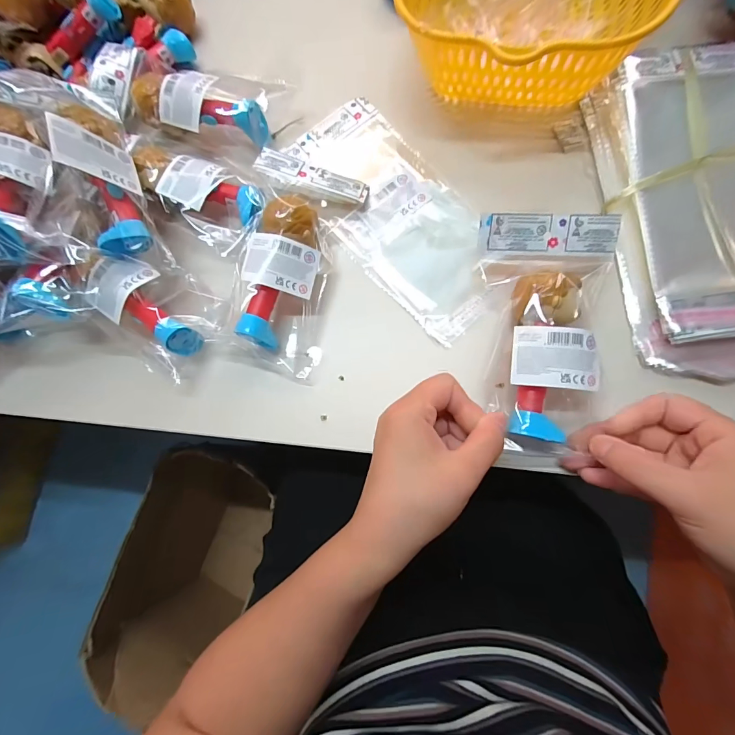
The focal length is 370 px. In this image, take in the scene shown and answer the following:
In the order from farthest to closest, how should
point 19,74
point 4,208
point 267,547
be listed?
point 267,547 → point 19,74 → point 4,208

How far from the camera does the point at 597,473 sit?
0.823 feet

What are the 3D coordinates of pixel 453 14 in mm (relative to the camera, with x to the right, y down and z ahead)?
(80, -329, 343)

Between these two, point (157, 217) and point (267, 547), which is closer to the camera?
point (157, 217)

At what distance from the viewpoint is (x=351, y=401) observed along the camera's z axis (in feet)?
0.988

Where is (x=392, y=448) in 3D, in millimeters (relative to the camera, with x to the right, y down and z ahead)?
(15, 50, 228)

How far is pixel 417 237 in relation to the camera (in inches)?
12.46

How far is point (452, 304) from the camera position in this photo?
301 mm

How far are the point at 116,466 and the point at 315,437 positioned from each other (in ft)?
4.481

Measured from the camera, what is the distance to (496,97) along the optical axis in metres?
0.310

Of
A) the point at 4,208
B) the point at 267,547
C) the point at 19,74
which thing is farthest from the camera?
the point at 267,547

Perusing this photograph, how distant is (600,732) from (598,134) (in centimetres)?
46.2

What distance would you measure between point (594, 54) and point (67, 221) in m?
0.413

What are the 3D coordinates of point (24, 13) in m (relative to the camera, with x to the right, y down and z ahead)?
(-0.340, -0.351, 0.365)

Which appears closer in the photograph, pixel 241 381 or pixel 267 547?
pixel 241 381

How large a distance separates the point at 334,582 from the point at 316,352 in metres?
0.164

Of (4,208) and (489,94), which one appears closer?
(4,208)

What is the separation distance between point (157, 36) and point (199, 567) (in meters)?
1.098

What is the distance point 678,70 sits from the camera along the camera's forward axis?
0.965 ft

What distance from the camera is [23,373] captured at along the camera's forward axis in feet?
1.121

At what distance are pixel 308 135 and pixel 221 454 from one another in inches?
20.47

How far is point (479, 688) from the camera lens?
0.269 metres

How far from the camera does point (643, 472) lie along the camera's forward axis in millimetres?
217
